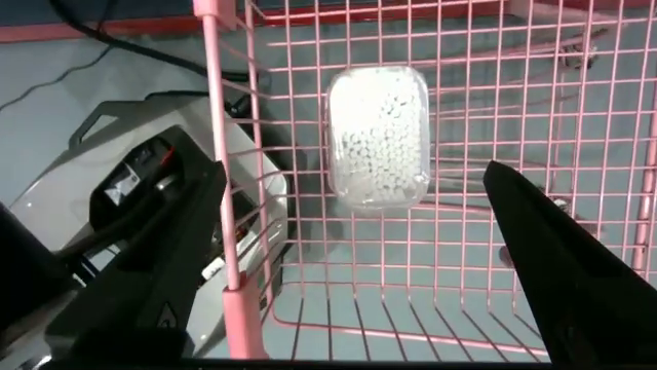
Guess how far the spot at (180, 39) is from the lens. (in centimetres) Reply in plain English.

Measured from the camera, the spot at (180, 39) is 90.3 cm away.

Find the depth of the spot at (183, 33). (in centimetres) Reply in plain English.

The spot at (183, 33) sits 89.4 cm from the camera.

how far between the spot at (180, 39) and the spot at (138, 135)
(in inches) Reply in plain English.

As the crow flies, the spot at (180, 39) to the spot at (138, 135) is 13.6 in.

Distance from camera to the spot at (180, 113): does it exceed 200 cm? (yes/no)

No

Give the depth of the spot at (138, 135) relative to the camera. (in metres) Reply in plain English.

In this image, the depth of the spot at (138, 135) is roughly 0.708 m.

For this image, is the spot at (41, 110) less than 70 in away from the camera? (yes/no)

Yes

